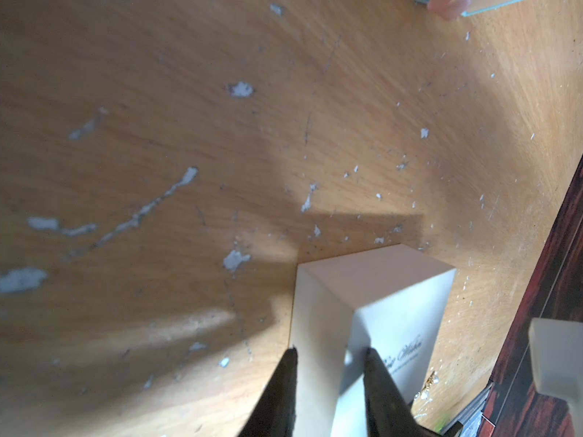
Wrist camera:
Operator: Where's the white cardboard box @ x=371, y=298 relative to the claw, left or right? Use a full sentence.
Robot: The side of the gripper that the white cardboard box @ x=371, y=298 is on is the right.
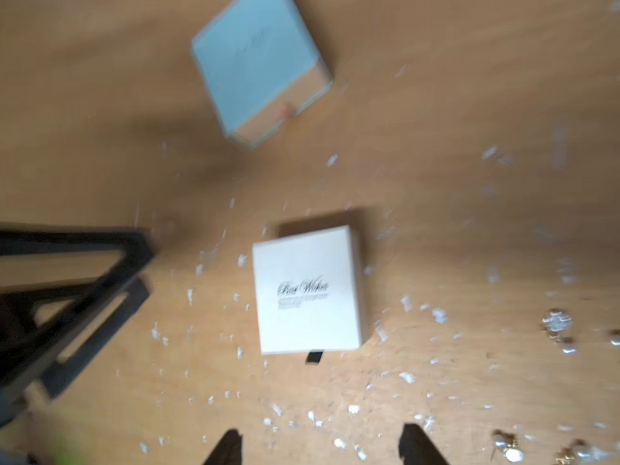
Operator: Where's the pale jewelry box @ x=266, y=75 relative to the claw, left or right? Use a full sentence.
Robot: The side of the gripper that the pale jewelry box @ x=266, y=75 is on is the left.
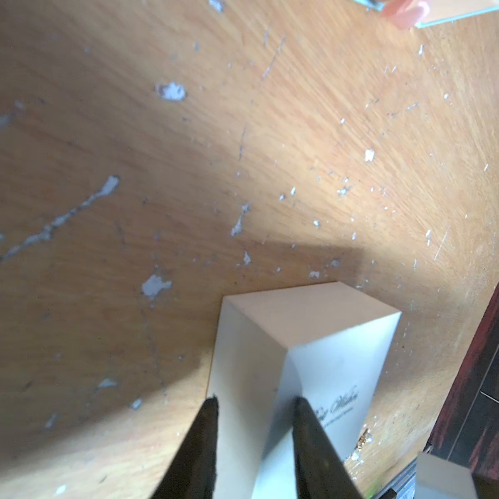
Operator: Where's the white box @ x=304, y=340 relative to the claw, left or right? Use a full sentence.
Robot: The side of the gripper that the white box @ x=304, y=340 is on is the right.
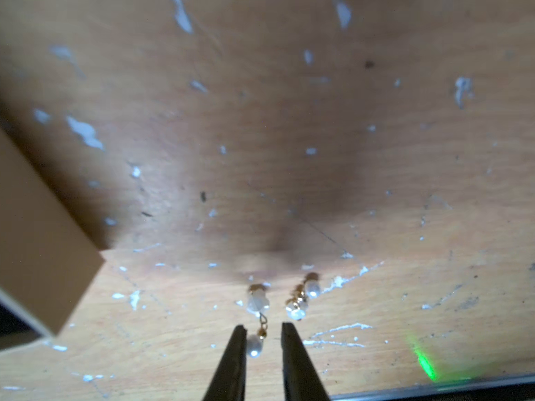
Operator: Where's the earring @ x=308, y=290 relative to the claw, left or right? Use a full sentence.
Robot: The side of the gripper that the earring @ x=308, y=290 is on is the right.
